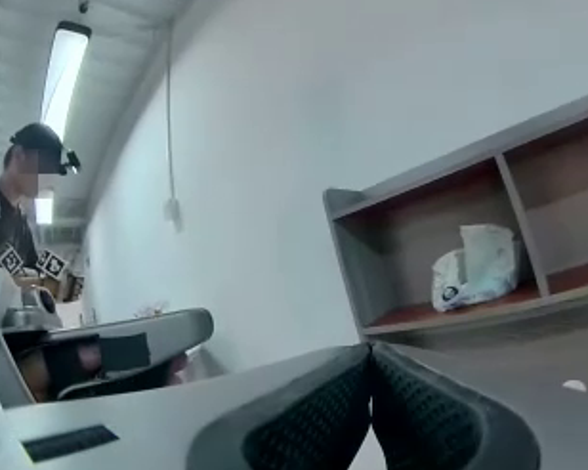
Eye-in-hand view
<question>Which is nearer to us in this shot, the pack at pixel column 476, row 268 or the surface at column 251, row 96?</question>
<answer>pack at pixel column 476, row 268</answer>
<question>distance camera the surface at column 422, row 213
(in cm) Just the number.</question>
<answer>52.6</answer>
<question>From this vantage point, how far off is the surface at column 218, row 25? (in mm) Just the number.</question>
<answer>1126</answer>
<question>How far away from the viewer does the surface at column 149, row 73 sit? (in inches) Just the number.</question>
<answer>70.7</answer>
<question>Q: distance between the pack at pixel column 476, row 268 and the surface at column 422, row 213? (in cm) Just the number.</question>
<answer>18.7</answer>
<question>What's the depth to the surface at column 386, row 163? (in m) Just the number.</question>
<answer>0.577</answer>
